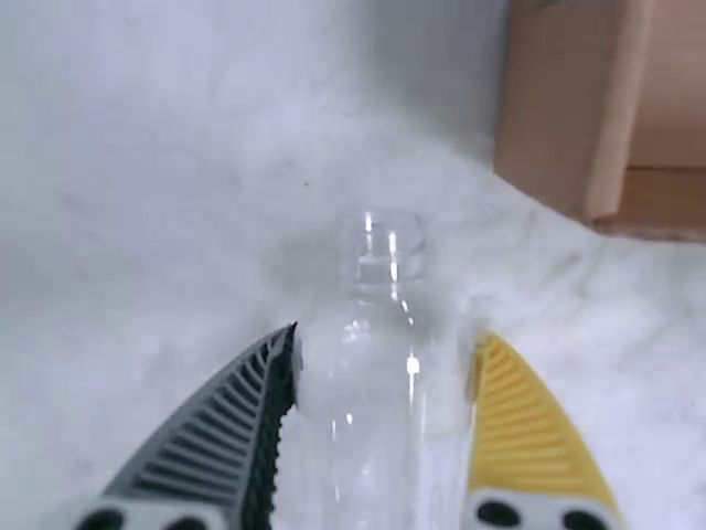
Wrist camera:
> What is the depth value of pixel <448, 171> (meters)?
0.124 m.
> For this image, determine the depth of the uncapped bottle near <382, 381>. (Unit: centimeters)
13.7 cm.
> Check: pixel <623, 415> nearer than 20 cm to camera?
Yep.
